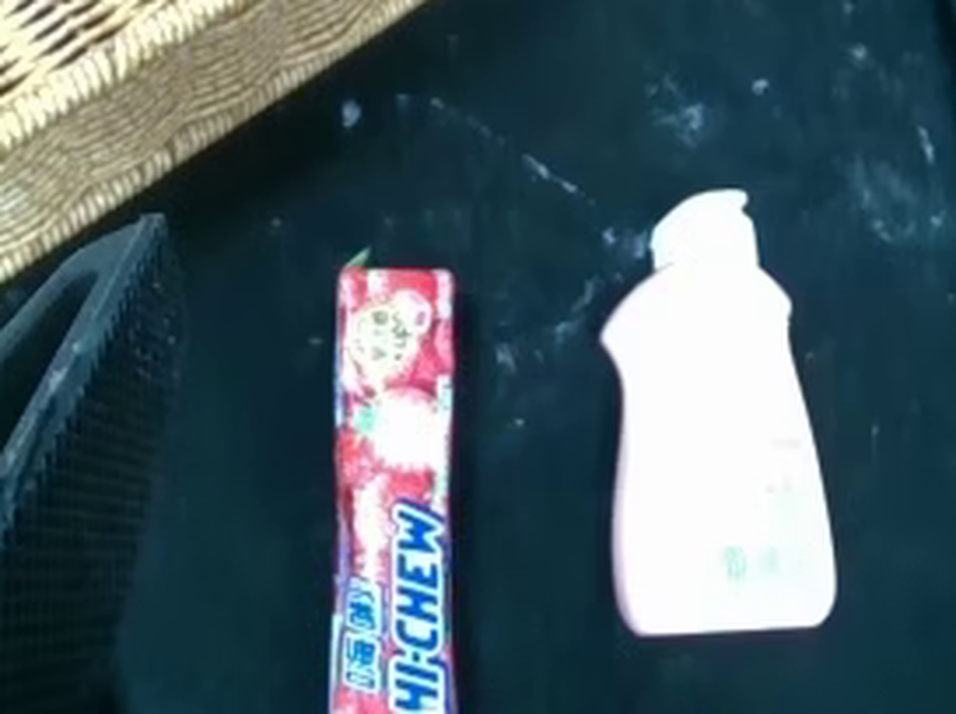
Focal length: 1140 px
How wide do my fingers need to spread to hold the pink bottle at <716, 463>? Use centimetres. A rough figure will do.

5 centimetres.

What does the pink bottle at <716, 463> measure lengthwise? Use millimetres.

115 millimetres.

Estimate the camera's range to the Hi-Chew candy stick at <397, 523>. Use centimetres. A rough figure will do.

27 centimetres.

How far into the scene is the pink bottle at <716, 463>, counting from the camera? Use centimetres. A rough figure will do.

28 centimetres.

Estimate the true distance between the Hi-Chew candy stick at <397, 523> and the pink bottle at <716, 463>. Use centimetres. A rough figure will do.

8 centimetres.

